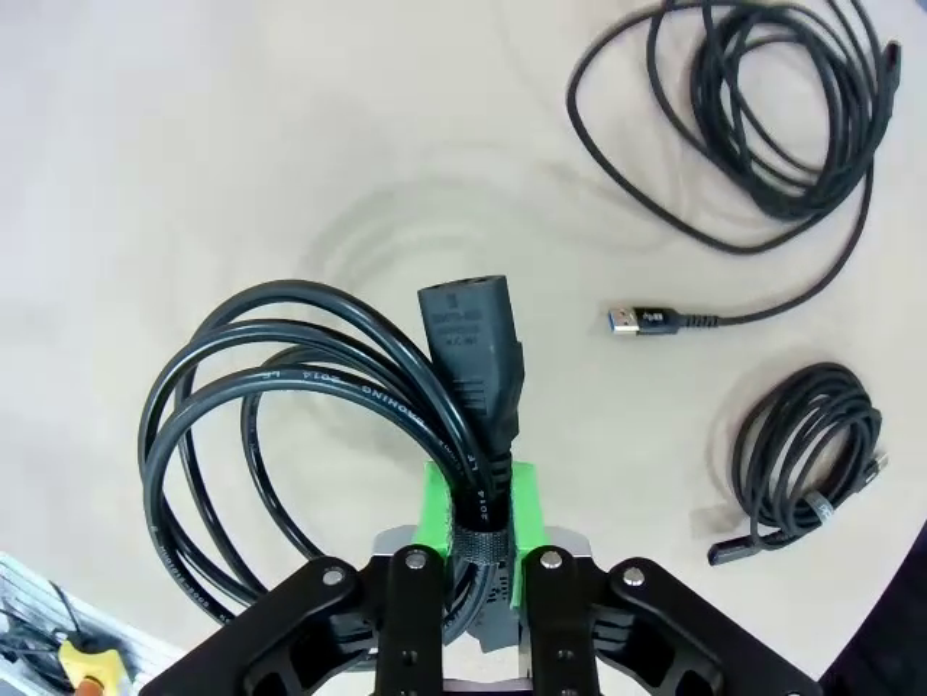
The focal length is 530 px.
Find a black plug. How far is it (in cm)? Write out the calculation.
Location: (467, 347)
Edges: (447, 384), (523, 366)
Apparent size = sqrt((523 - 447)^2 + (384 - 366)^2) = 78 px
True size: about 1.9 cm
Depth = focal length * true size / apparent size = 530 * 1.9 / 78 = 12.9 cm
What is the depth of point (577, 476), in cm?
26.5
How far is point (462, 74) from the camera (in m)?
0.212
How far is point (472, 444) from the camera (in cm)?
13.0
